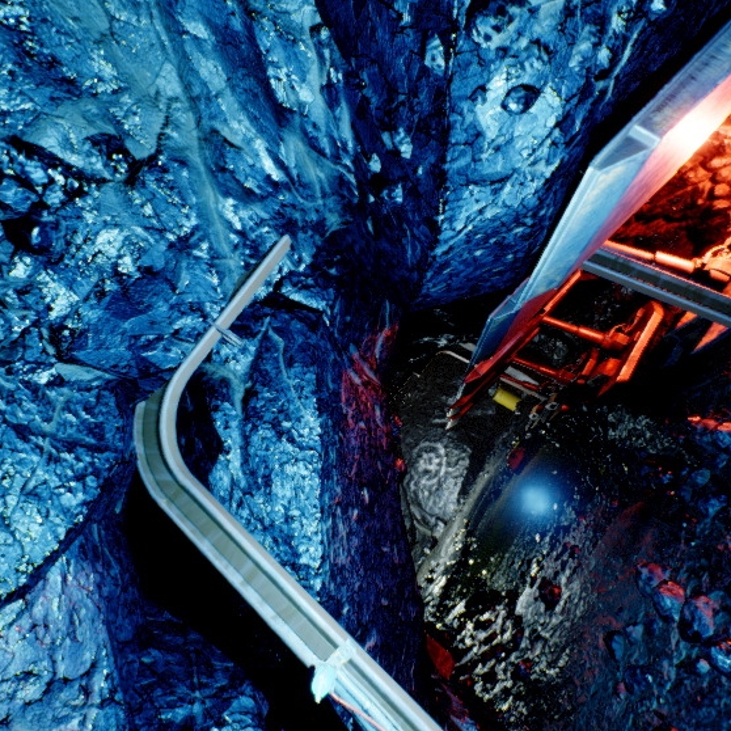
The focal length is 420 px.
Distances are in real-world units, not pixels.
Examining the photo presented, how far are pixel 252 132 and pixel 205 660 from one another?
9.38 ft

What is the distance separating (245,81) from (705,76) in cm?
228

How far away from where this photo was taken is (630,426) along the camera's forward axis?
222 inches

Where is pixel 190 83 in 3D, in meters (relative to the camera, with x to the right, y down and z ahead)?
(-0.83, -1.35, 2.00)

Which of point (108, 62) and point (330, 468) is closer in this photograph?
point (108, 62)

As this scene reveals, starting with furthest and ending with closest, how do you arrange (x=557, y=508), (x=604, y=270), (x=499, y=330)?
(x=557, y=508), (x=499, y=330), (x=604, y=270)

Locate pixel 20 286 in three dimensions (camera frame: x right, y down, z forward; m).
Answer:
(-1.45, -0.34, 1.80)

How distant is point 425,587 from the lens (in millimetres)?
12677

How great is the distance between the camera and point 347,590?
2771 millimetres

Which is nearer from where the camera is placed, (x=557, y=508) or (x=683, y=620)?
(x=683, y=620)

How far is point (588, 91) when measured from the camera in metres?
1.82

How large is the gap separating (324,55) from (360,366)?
7.77 feet

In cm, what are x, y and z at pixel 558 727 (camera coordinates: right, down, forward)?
(166, 310, 363)

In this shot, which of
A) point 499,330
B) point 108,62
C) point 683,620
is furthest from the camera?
point 499,330

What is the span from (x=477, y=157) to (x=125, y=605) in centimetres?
284

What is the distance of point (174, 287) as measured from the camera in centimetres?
236

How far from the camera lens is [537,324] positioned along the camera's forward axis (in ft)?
26.2

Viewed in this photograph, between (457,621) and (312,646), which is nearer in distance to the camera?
(312,646)

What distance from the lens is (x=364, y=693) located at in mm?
2037

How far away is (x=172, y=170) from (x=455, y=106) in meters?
1.38

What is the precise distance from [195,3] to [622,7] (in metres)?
1.74

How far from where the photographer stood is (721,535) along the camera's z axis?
10.2 ft

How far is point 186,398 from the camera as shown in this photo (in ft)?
9.03
